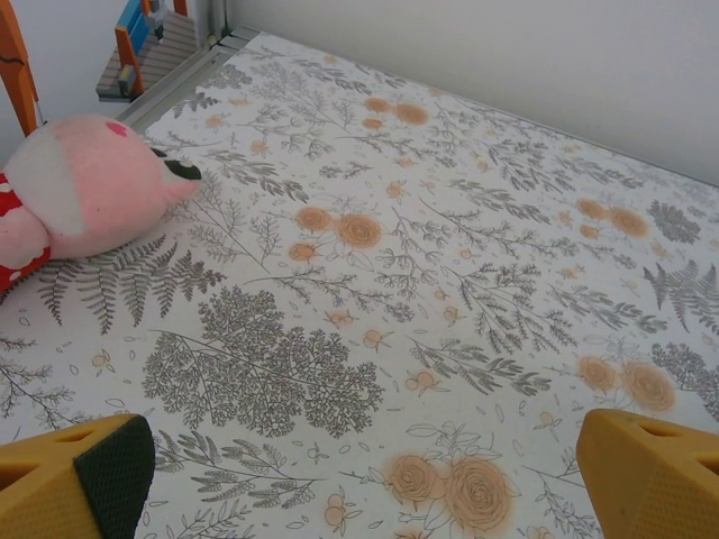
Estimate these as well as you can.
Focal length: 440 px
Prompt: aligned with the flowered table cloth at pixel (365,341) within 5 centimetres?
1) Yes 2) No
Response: 2)

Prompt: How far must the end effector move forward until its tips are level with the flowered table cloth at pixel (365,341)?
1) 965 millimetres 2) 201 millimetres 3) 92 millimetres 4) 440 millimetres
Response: 2)

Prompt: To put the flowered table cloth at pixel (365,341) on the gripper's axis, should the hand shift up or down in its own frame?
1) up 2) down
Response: 2)

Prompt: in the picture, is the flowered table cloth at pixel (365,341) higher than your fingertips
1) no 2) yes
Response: 2)

